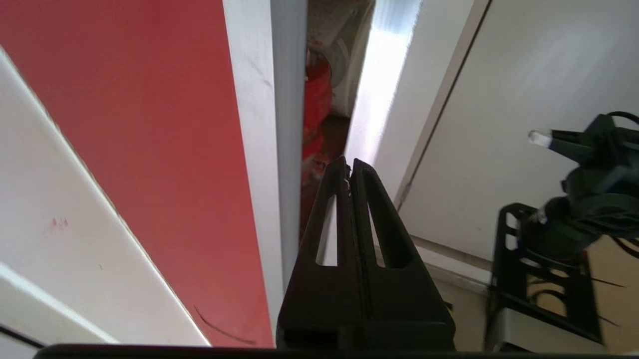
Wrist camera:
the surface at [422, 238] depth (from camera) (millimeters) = 1359
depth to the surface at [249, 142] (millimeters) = 197
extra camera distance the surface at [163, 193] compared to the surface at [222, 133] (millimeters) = 80
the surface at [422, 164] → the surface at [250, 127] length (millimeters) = 967
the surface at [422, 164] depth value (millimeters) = 1077
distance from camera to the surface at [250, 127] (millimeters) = 187
